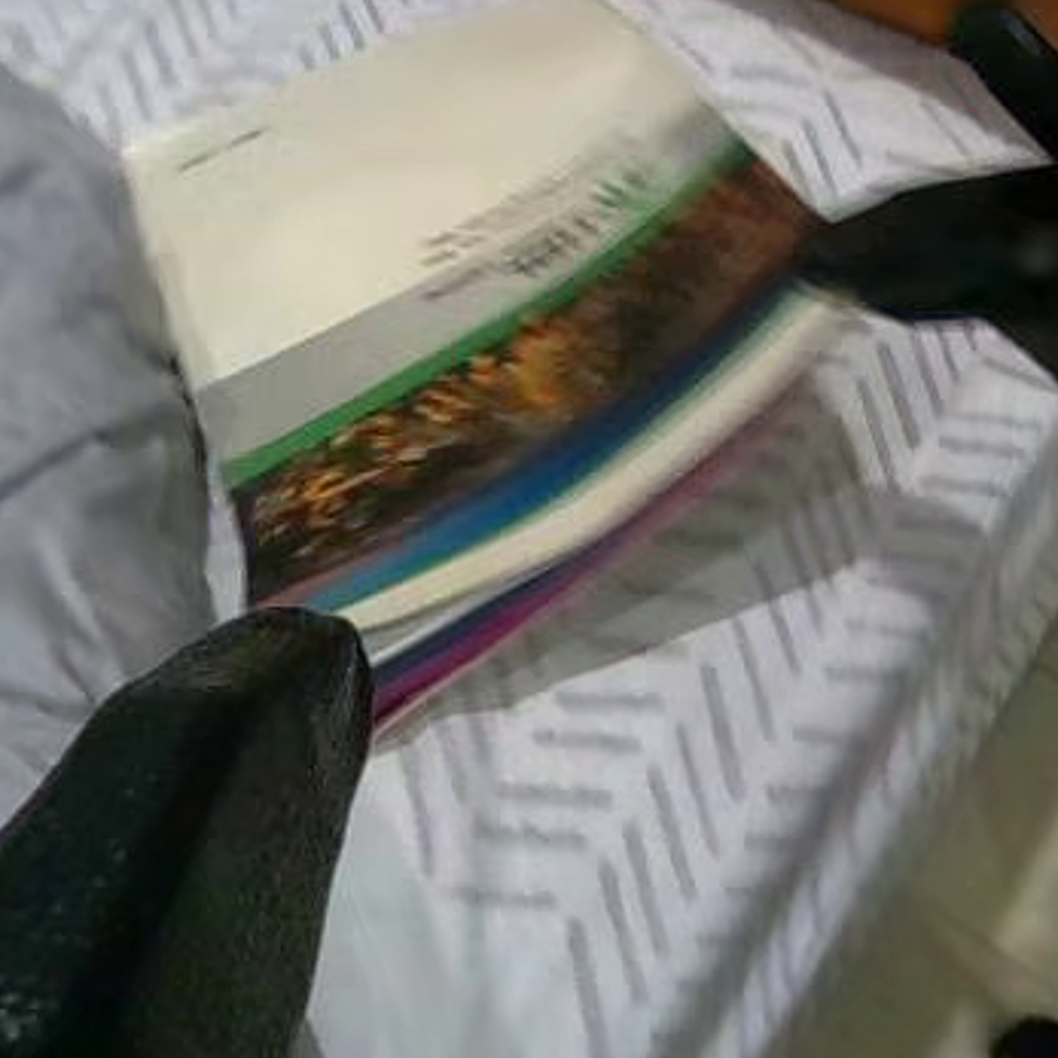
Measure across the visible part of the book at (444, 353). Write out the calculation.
True size ≈ 21.9 cm
Opposite edges: (211, 441), (811, 216)
Size in the image = sqrt((811 - 211)^2 + (441 - 216)^2) = 641 px
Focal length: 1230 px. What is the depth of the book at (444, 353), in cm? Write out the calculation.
Distance = focal length * true size / size in the image = 1230 * 21.9 / 641 = 42.0 cm
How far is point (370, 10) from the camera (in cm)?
57.4
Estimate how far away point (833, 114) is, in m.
0.507
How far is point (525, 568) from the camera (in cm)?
37.4
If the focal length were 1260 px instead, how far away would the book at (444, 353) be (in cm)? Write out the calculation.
Distance = focal length * true size / size in the image = 1260 * 21.9 / 641 = 43.0 cm
